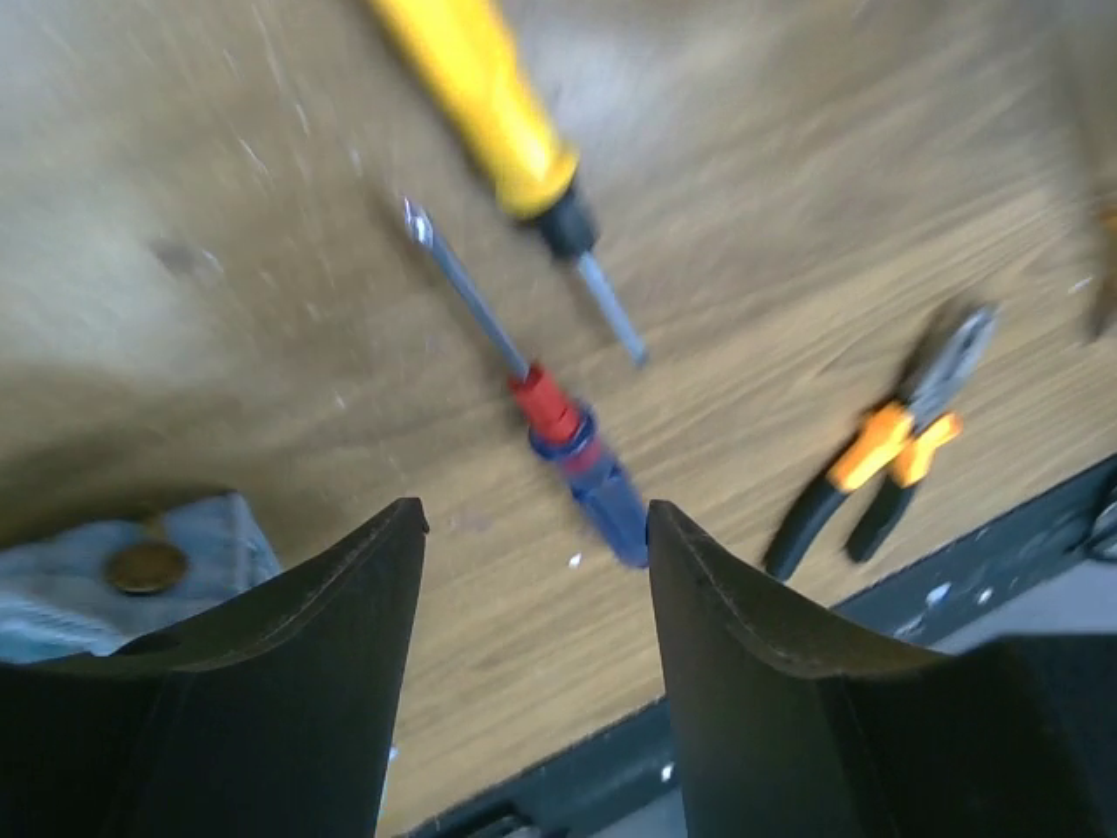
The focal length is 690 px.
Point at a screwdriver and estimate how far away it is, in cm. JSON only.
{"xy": [456, 42], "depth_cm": 12.0}
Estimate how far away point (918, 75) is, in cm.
18.3
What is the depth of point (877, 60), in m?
0.17
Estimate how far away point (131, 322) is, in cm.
14.2
